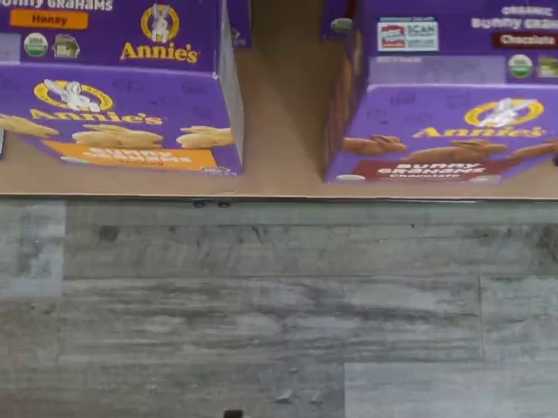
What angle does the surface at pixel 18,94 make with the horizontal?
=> About 87 deg
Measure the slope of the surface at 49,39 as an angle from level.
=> About 3 deg
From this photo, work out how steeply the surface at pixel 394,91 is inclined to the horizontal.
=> About 85 deg
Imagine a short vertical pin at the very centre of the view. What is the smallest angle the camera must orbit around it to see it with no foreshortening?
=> About 82 deg
